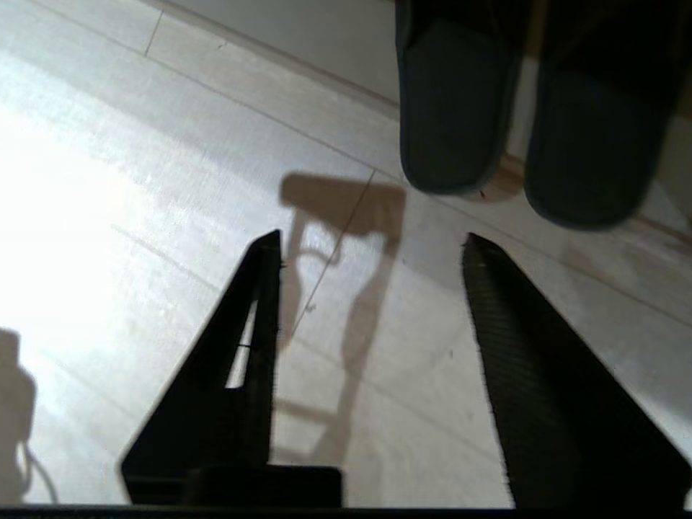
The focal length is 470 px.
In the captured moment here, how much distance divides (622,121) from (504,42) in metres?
0.10

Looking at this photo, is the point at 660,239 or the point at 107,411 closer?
the point at 660,239

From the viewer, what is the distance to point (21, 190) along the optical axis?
59.4 centimetres

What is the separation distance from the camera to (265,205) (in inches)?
19.98

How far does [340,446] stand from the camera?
1.635ft

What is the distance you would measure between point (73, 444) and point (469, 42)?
0.65 meters

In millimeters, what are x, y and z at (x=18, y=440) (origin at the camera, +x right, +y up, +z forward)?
(-442, -244, 615)

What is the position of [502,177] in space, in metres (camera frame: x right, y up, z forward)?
(0.148, 0.078, 0.443)

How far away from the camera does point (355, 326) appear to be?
1.601 feet

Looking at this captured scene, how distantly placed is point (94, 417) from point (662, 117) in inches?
26.30

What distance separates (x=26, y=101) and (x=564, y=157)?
2.074 ft

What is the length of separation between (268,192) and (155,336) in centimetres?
22.4

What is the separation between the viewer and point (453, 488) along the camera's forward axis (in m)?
0.47

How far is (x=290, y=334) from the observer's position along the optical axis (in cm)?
50.6

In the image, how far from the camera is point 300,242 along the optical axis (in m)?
0.50

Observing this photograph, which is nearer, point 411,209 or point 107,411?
point 411,209

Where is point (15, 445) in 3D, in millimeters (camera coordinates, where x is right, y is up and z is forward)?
(-447, -252, 617)

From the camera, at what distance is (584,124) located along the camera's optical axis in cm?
33.6

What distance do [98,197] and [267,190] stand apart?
0.740 ft

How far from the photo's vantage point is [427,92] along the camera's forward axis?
0.37m

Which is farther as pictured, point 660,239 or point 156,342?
point 156,342
